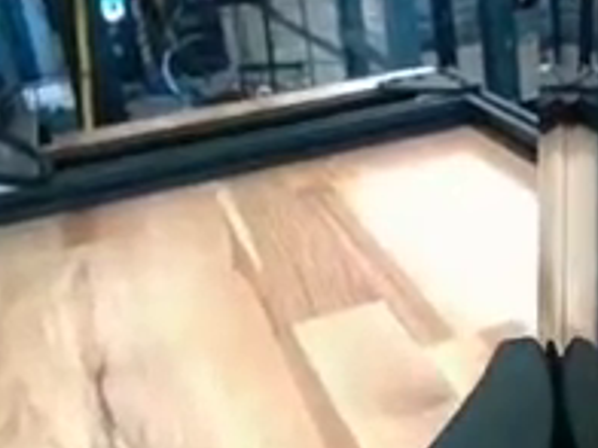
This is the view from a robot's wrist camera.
**Question:** I need to know if the spot at pixel 270,166 is closer than 300 millimetres to the camera.
[A] No
[B] Yes
**Answer:** A

**Question:** I need to know if the spot at pixel 492,102 is closer than 1000 millimetres to the camera.
[A] Yes
[B] No
**Answer:** A

**Question:** I need to know if the spot at pixel 99,278 is closer than 1000 millimetres to the camera.
[A] No
[B] Yes
**Answer:** B

**Question:** I need to know if the spot at pixel 352,425 is closer than 490 millimetres to the camera.
[A] Yes
[B] No
**Answer:** A

**Question:** I need to know if the spot at pixel 282,102 is closer than 500 millimetres to the camera.
[A] Yes
[B] No
**Answer:** B

**Question:** I need to know if the spot at pixel 492,41 is closer than 3000 millimetres to the camera.
[A] Yes
[B] No
**Answer:** A

